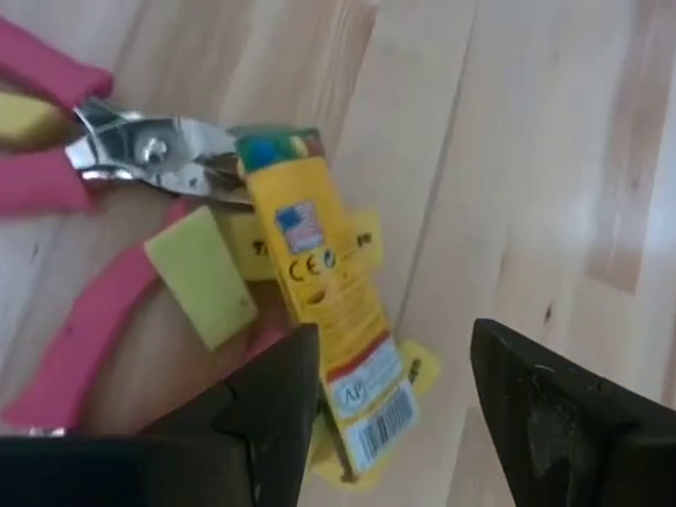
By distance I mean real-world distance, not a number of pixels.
- pixel (554, 449) to pixel (134, 310) straight line: 12.9 cm
- farther-by pixel (134, 310) vs pixel (554, 449): 8.1 cm
- point-to-point distance pixel (161, 85)–pixel (442, 261): 12.6 cm
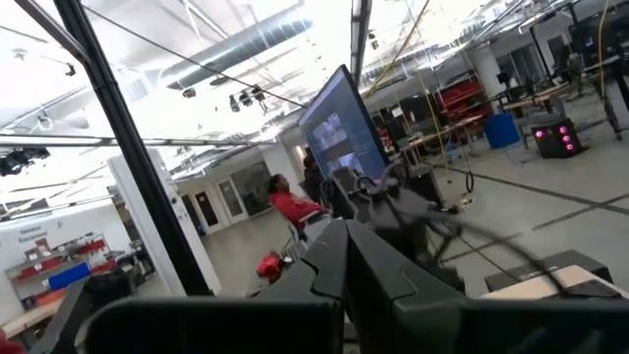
- pixel (550, 84) to pixel (147, 54) straight line: 523.3 cm
- farther-by pixel (550, 84) vs pixel (51, 299): 132.6 cm
- point-to-point distance pixel (51, 299)–pixel (221, 206): 250.9 cm
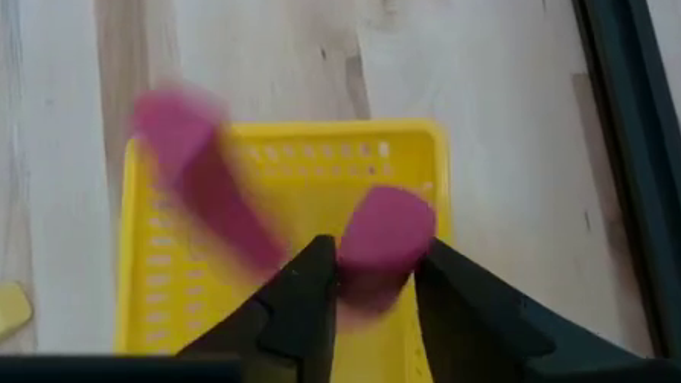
- pixel (418, 22) to pixel (441, 339) straight line: 17.8 cm
- point-to-point distance pixel (575, 113)–pixel (166, 31): 19.9 cm
